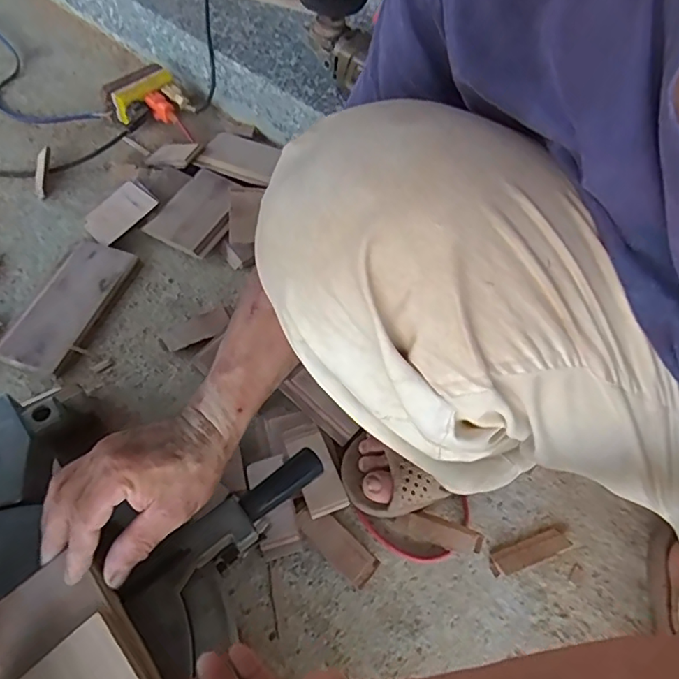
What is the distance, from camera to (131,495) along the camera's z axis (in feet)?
1.23

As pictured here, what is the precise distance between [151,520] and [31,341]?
1.190ft

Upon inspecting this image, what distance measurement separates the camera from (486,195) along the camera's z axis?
0.22m

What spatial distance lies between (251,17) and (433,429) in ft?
2.82

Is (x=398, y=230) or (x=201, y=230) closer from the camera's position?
(x=398, y=230)

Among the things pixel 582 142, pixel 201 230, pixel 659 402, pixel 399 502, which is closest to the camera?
pixel 582 142

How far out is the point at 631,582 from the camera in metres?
0.55

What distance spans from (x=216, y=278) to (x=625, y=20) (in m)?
0.59

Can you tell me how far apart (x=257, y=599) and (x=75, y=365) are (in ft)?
1.13

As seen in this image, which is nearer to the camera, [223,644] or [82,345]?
[223,644]

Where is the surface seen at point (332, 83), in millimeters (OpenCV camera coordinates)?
(-11, -375, 772)

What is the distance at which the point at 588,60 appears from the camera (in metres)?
0.22

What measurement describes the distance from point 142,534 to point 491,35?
0.38 m

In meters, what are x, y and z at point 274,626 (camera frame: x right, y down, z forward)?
(-0.062, 0.272, 0.498)

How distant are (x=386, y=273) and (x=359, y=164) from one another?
0.150ft

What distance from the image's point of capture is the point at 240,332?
42.9cm

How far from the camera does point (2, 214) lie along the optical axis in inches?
29.67

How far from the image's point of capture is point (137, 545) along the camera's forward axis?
381mm

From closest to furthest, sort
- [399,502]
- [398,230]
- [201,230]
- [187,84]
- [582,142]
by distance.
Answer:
[398,230], [582,142], [399,502], [201,230], [187,84]

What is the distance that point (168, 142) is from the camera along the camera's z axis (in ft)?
2.82

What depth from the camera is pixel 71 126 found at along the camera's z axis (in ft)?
2.85

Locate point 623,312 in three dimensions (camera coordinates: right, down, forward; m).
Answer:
(0.146, -0.014, 0.272)
